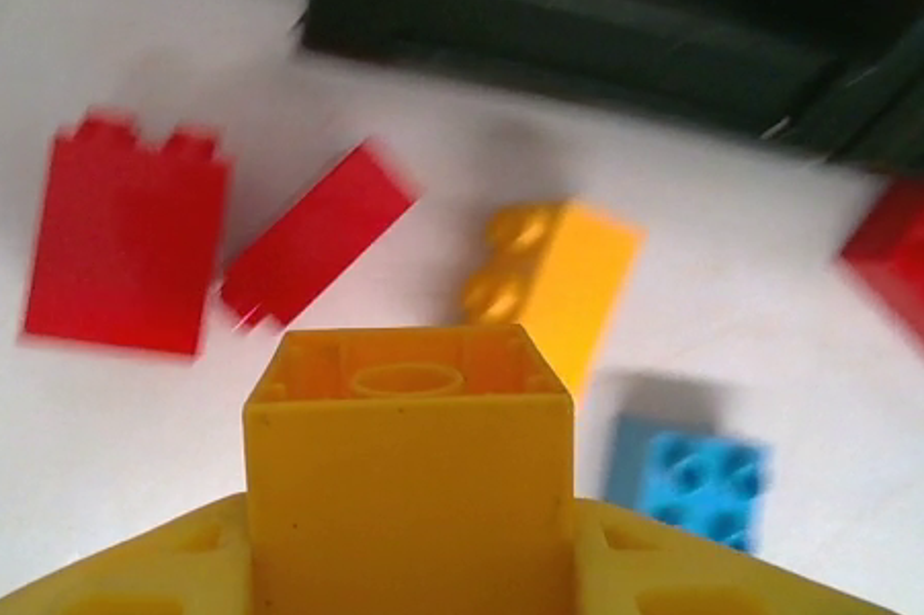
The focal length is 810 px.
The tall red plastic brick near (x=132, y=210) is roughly 3.1 centimetres across.
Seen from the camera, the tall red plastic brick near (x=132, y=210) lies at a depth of 14.4 centimetres.
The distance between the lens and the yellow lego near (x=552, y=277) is 16.4 centimetres.
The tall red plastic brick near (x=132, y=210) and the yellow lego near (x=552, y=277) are 8.2 centimetres apart.
